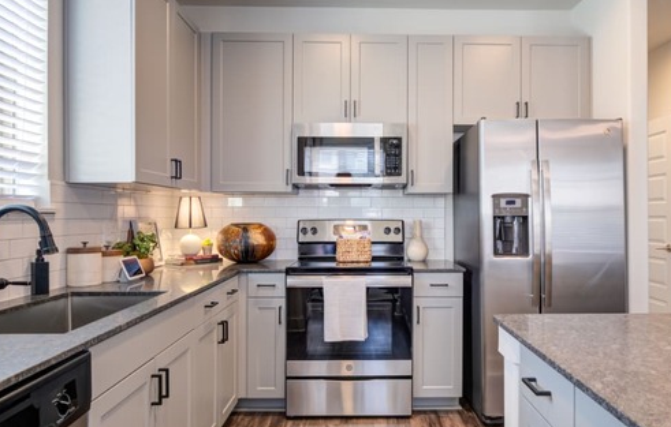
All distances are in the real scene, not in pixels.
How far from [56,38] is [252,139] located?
1.29 m

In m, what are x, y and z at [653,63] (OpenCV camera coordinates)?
(2.92, -1.38, 4.12)

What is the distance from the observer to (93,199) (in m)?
2.22

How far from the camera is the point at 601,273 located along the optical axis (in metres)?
2.57

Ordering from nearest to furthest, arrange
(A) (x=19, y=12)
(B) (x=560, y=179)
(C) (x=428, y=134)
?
1. (A) (x=19, y=12)
2. (B) (x=560, y=179)
3. (C) (x=428, y=134)

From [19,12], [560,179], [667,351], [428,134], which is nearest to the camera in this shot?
[667,351]

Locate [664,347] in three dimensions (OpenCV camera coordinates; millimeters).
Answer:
(831, 338, 1127)

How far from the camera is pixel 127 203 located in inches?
101

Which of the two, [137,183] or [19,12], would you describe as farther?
[137,183]

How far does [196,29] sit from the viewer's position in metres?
2.82

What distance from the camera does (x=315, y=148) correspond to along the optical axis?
2.91 metres

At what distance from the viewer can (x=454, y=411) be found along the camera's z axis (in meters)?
2.78

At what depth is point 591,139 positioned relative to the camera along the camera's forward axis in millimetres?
2582

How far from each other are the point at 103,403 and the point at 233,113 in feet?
7.05

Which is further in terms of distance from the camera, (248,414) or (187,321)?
(248,414)

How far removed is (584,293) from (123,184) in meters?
2.60

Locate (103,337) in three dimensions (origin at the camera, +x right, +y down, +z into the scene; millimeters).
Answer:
(-642, 343, 1200)

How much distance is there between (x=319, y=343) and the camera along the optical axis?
2686mm

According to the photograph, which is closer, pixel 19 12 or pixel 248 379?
pixel 19 12

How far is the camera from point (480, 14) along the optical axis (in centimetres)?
329

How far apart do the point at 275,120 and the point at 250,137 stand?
202 mm

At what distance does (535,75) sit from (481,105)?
1.38 feet

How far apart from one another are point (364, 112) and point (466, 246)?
3.69ft
